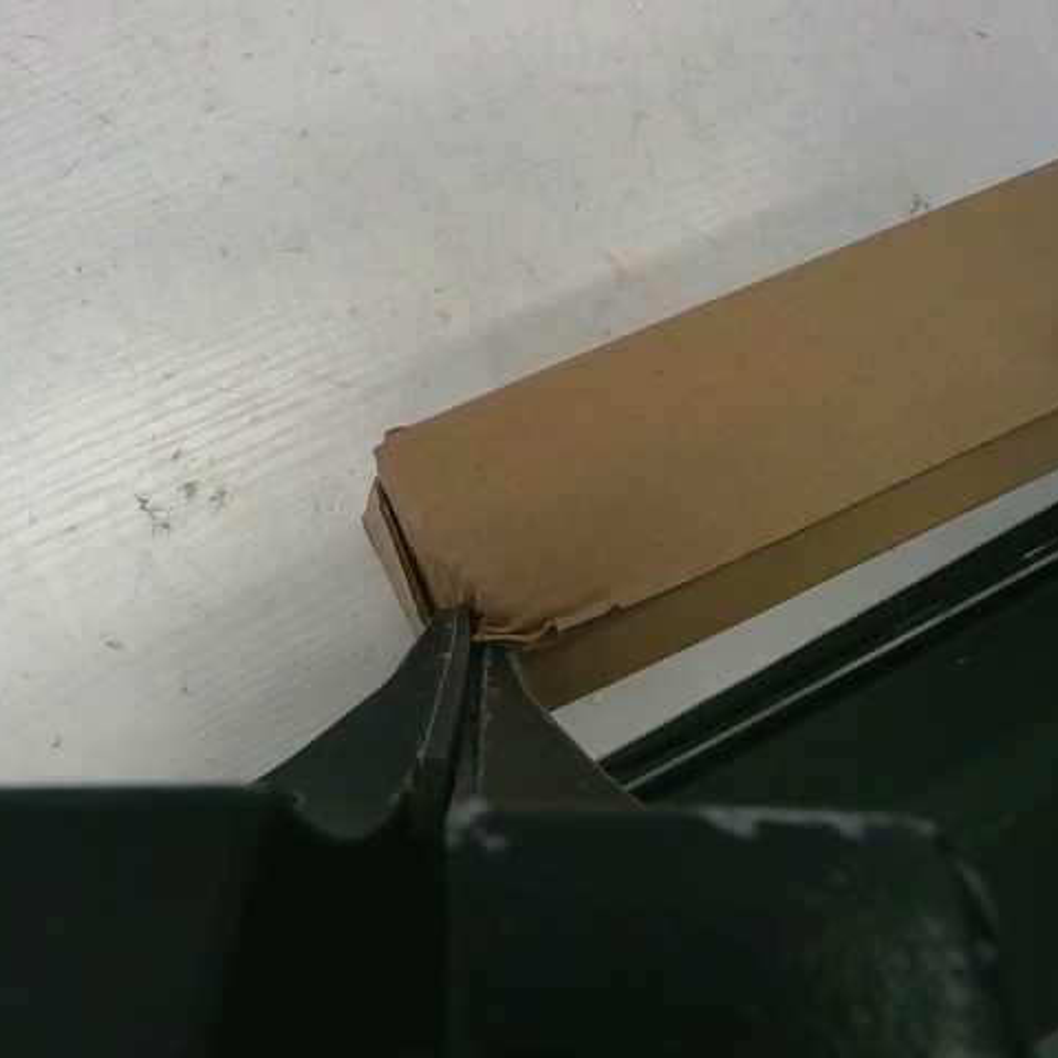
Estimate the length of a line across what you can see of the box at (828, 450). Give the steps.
Real size ≈ 5.9 cm
Opposite edges: (761, 283), (871, 555)
Apparent size = √((871 - 761)² + (555 - 283)²) = 293 px
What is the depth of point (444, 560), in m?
0.15
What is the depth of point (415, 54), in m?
0.24
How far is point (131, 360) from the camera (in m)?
0.23
